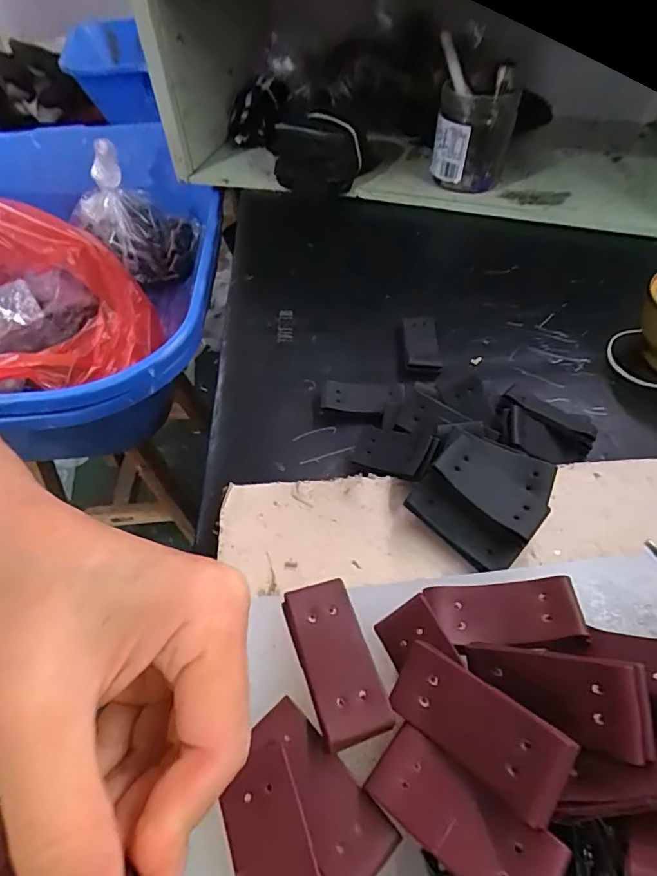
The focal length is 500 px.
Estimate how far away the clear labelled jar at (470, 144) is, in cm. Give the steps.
Edges: (481, 95), (466, 193)
Physical span ≈ 10.9 cm
Span in pixels = √((481 - 466)² + (193 - 95)²) = 99 px
Depth = focal length × physical span / span in pixels = 500 × 10.9 / 99 = 55.1 cm
